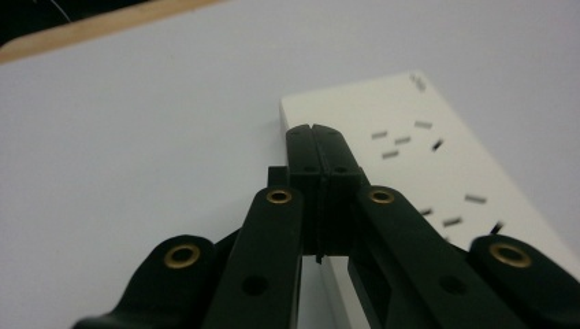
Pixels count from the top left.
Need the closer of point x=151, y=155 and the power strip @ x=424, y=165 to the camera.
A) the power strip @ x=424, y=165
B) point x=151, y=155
A
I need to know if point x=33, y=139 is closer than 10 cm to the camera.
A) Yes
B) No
B
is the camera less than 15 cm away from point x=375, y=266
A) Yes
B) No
A
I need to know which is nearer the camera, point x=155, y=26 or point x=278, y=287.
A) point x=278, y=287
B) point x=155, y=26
A
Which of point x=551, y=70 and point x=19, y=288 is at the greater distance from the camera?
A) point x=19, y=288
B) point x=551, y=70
B
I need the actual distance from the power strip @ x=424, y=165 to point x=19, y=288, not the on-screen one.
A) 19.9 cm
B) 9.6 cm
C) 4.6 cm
A
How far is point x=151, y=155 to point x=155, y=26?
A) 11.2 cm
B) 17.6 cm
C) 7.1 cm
B
